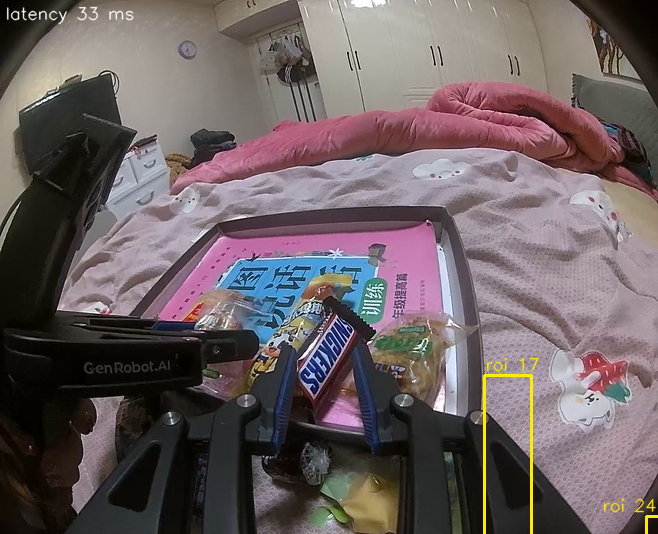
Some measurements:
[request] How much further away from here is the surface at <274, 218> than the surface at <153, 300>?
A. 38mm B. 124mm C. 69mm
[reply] C.
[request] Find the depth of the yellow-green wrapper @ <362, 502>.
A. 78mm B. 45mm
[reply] A.
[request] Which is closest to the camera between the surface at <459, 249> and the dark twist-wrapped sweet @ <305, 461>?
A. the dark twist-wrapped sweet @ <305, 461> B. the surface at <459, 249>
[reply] A.
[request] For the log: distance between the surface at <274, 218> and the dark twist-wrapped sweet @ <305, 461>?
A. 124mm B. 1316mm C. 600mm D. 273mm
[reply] D.
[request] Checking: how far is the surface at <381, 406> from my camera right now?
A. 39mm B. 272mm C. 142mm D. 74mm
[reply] D.
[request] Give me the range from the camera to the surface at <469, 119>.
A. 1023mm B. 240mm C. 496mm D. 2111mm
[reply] C.
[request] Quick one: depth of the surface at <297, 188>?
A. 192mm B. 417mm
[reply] B.
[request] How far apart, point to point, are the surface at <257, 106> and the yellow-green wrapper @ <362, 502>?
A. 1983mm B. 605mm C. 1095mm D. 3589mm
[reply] D.
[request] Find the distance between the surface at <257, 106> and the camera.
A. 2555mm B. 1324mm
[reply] A.
